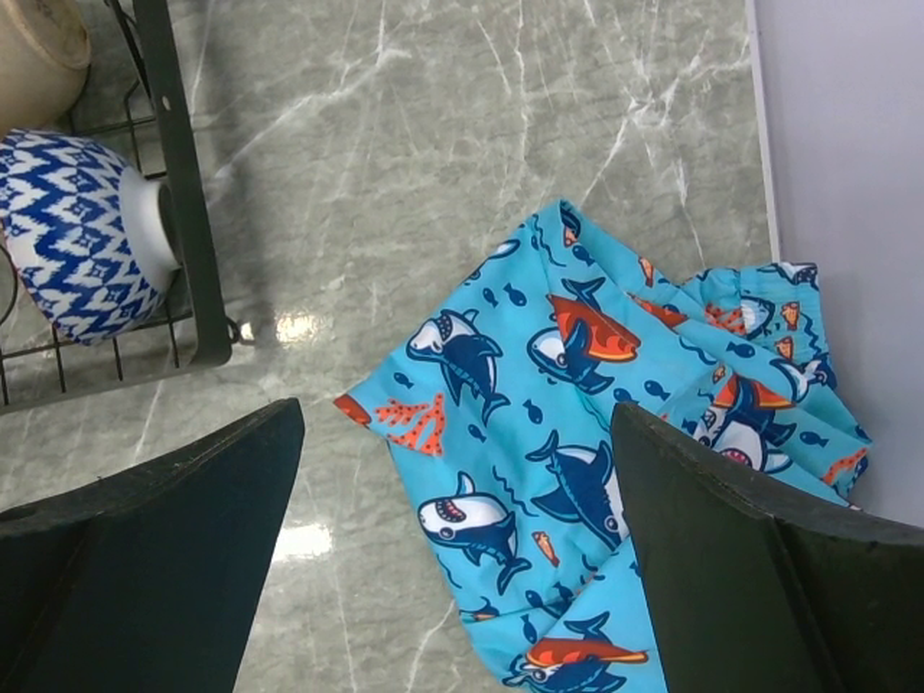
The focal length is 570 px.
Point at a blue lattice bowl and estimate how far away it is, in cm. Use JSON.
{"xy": [88, 246], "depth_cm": 26.9}
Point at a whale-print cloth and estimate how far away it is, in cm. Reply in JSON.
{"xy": [493, 404], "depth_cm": 36.3}
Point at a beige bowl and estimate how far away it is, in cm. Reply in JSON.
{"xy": [44, 32], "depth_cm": 29.8}
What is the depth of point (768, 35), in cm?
39.3
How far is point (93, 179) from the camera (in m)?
0.275
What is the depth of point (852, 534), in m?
0.063
